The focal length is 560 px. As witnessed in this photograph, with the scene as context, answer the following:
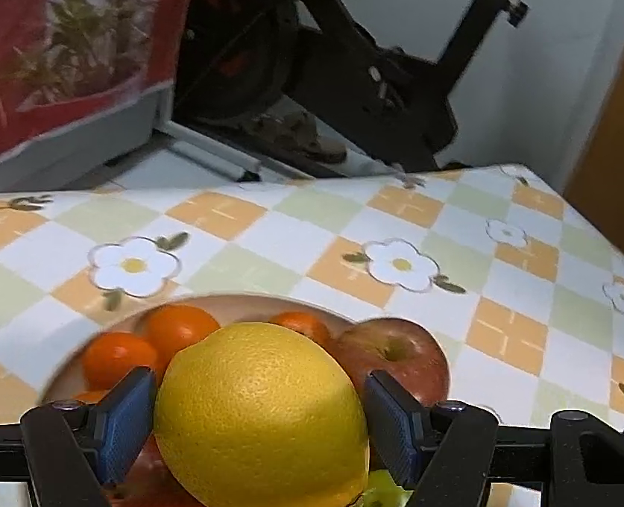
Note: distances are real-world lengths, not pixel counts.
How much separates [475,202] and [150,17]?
87.3cm

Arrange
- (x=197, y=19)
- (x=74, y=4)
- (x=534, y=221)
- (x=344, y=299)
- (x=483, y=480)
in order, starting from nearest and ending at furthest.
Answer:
(x=483, y=480) → (x=344, y=299) → (x=534, y=221) → (x=74, y=4) → (x=197, y=19)

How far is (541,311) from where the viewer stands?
375 mm

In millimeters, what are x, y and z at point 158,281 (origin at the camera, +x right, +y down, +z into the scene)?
(-91, 17, 323)

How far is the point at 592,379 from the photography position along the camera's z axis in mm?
328

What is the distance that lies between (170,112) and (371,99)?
1.595ft

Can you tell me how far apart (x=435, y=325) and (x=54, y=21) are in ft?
2.790

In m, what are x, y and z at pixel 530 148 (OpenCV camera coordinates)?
(0.565, -0.265, 1.343)

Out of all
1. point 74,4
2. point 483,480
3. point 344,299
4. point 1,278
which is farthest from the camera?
point 74,4

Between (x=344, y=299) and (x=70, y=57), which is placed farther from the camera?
(x=70, y=57)

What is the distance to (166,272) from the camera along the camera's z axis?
33.1 centimetres

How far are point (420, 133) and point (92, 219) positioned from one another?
92.6cm

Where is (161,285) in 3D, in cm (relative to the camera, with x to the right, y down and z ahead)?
(-8.8, 1.9, 32.0)

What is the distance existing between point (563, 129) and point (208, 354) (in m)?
1.356

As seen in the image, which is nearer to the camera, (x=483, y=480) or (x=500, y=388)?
(x=483, y=480)

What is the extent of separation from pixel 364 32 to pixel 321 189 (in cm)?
64.1

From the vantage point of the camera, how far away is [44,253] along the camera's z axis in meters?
0.318

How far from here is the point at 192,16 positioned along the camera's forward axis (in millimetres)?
1228

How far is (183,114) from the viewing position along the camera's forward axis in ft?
4.476

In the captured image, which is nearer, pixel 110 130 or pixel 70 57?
pixel 70 57

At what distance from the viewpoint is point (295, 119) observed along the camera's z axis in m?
1.328

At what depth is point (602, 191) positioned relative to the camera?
758 millimetres

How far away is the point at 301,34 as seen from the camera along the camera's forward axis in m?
1.192
